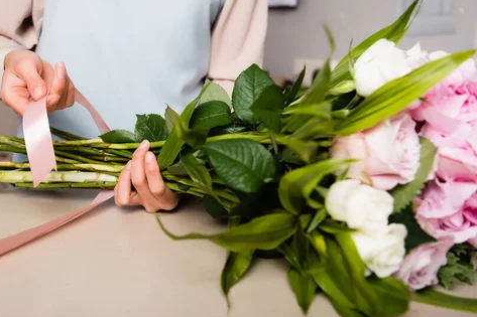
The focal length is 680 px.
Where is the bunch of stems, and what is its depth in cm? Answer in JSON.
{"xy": [80, 165], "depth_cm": 90.3}
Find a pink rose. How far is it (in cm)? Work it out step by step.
Position in the image: (382, 153)
Endpoints: (333, 157), (420, 145)
Span in pixels = √((420 - 333)² + (157 - 145)²) = 88 px
True span ≈ 8.1 cm
Distance from the camera = focal length × true span / span in pixels = 680 × 8.1 / 88 = 62.6 cm
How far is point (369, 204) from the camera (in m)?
0.62
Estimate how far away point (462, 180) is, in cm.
65.0
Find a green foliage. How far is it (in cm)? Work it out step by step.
Position in the image: (399, 94)
Endpoints: (337, 132), (473, 50)
Span in pixels = √((473 - 337)² + (132 - 50)²) = 159 px
True span ≈ 14.6 cm
Distance from the camera = focal length × true span / span in pixels = 680 × 14.6 / 159 = 62.4 cm
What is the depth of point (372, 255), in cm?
61.7
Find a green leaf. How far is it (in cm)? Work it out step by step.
Position in the image: (249, 233)
Endpoints: (171, 239), (295, 228)
Span in pixels = √((295 - 171)² + (239 - 228)²) = 124 px
True span ≈ 11.7 cm
Distance from the camera = focal length × true span / span in pixels = 680 × 11.7 / 124 = 64.2 cm
